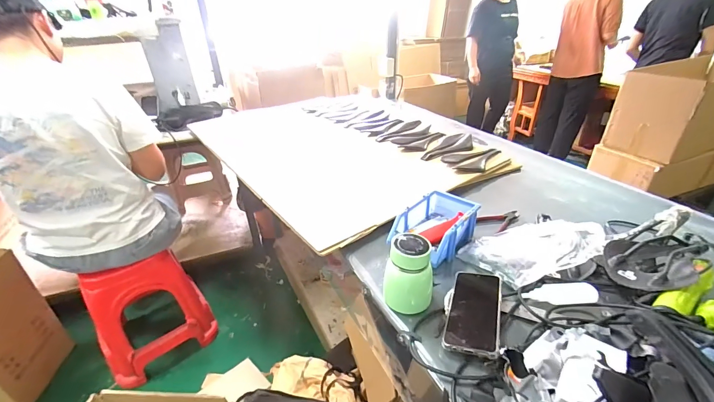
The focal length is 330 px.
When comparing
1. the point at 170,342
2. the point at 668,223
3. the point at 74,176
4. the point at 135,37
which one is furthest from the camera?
the point at 135,37

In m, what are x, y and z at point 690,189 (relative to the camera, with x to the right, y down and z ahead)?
(1.806, -0.062, 1.775)

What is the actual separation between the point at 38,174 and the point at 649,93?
2.357 meters

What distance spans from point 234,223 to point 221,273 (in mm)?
320

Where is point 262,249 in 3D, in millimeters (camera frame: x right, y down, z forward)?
(-560, 288, 1941)

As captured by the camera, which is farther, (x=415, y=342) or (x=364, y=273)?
(x=364, y=273)

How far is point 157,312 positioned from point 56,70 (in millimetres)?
1287

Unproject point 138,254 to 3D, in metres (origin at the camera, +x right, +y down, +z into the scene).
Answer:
(-0.799, 0.197, 1.199)

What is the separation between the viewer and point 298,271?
1645 mm

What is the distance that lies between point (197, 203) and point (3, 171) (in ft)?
4.524

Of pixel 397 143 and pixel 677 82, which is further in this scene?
pixel 677 82

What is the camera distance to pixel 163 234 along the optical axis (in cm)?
125.7

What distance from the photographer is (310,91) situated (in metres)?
2.277

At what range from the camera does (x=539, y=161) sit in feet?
3.359

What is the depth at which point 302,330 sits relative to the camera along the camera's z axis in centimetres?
150.0

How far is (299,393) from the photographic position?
1.051m

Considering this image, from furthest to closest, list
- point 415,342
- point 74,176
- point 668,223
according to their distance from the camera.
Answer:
1. point 74,176
2. point 668,223
3. point 415,342

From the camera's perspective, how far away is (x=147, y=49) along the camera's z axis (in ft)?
5.518

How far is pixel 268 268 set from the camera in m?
1.907

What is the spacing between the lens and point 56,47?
108.0 centimetres

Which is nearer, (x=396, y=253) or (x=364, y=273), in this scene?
(x=396, y=253)

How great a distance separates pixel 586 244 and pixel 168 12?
2.068 m

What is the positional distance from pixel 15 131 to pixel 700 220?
5.874 feet
